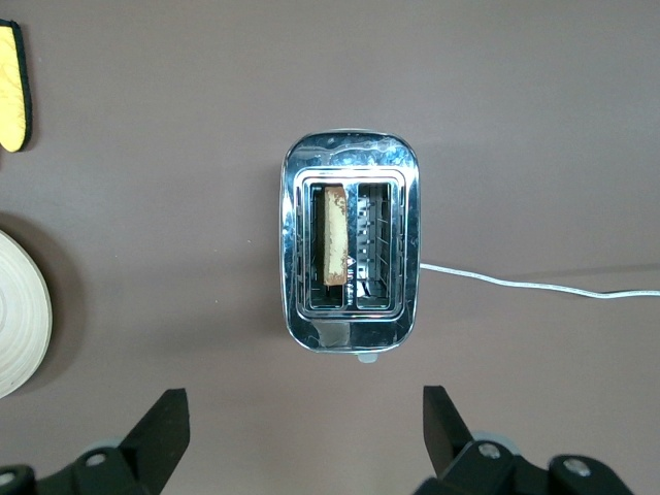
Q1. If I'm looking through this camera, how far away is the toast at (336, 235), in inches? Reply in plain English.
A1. The estimated depth of the toast at (336, 235) from the camera is 16.7 in.

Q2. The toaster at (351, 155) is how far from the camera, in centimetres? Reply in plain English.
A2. From the viewpoint of this photo, the toaster at (351, 155) is 42.2 cm away.

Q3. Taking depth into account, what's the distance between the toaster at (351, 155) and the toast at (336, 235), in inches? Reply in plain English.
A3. The distance separating the toaster at (351, 155) and the toast at (336, 235) is roughly 3.4 in.

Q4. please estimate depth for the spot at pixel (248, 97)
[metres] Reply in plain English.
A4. The camera is separated from the spot at pixel (248, 97) by 0.593 m.

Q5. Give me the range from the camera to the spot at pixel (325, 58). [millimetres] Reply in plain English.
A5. Seen from the camera, the spot at pixel (325, 58) lies at a depth of 587 mm.

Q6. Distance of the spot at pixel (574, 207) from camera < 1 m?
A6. Yes

